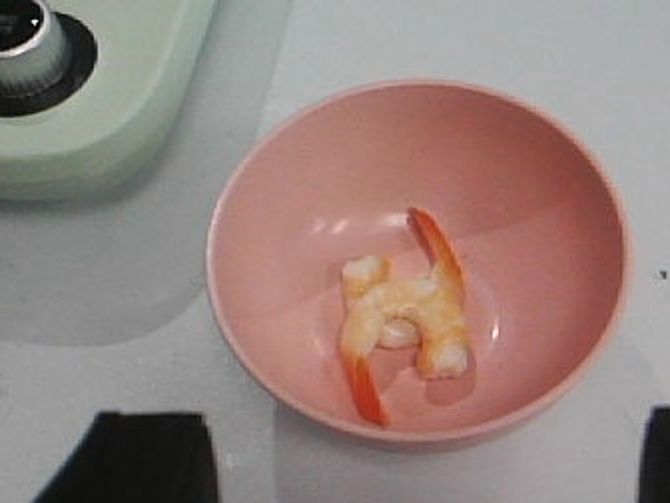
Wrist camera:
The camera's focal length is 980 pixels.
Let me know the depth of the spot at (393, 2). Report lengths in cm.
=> 45.0cm
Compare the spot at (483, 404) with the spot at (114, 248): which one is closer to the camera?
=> The spot at (483, 404)
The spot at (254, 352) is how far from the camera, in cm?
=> 31.4cm
